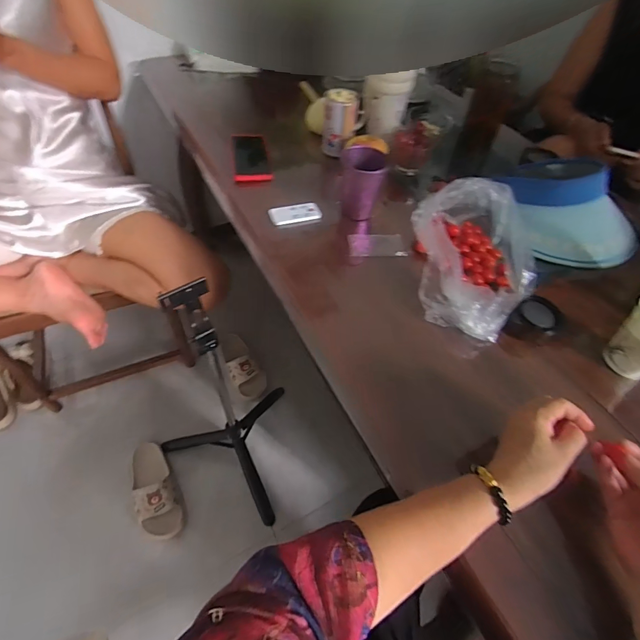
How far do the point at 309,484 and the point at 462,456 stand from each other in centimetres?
74.3

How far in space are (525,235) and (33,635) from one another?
57.34 inches

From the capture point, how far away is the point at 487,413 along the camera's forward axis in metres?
0.482

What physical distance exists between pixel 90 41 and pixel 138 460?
1.027 m

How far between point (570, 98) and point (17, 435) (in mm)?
1907

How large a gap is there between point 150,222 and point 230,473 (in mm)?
686

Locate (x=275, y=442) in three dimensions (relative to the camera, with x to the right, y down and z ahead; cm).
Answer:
(-13.3, 36.6, 115.9)

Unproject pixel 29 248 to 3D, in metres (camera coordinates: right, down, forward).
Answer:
(-0.652, -0.161, 0.863)

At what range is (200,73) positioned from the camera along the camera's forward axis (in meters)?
1.134

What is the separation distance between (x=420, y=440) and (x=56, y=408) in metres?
1.170

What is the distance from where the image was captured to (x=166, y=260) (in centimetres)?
82.5

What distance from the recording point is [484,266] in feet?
2.015

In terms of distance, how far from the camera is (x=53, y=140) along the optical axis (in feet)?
2.741

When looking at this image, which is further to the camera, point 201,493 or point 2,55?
point 201,493

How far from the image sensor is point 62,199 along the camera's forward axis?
88.1cm

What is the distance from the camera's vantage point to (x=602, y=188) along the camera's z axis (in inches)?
25.46

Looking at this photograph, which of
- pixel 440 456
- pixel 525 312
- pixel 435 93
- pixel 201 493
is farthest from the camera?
pixel 201 493

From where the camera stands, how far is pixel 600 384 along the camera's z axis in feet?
1.725

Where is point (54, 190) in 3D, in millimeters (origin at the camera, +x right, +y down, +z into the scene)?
(-597, -292, 863)

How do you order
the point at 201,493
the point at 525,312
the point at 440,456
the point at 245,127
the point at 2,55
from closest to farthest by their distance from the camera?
1. the point at 440,456
2. the point at 525,312
3. the point at 2,55
4. the point at 201,493
5. the point at 245,127

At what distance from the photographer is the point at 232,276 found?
4.805 feet

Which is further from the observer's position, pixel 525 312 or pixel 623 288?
pixel 623 288

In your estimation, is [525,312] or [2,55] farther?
[2,55]
